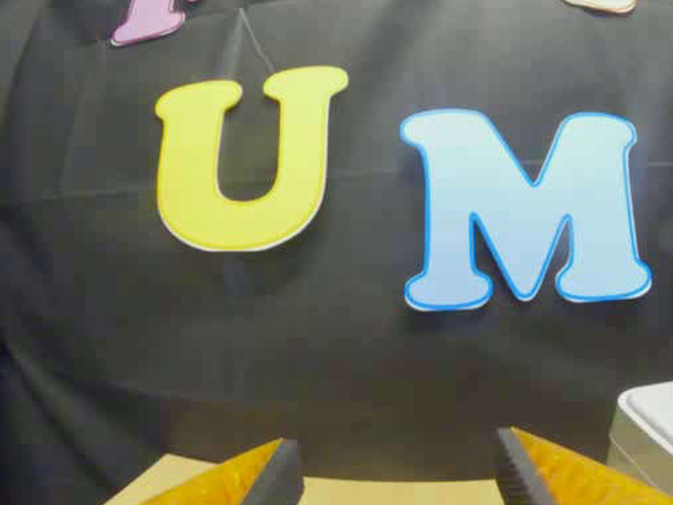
[INFO] the spot at pixel (388, 383) camera depth: 0.64 meters
[INFO] the spot at pixel (288, 392) depth estimate: 0.67 meters
[INFO] camera range to the spot at pixel (308, 314): 0.67 meters
[INFO] closest between the spot at pixel (566, 230) and the spot at pixel (203, 432): the spot at pixel (566, 230)
[INFO] camera range to the spot at pixel (519, 205): 0.55 meters
[INFO] the spot at pixel (621, 226) camera depth: 0.52 meters
[INFO] distance between the spot at pixel (203, 432) and the spot at pixel (308, 314): 0.34 meters
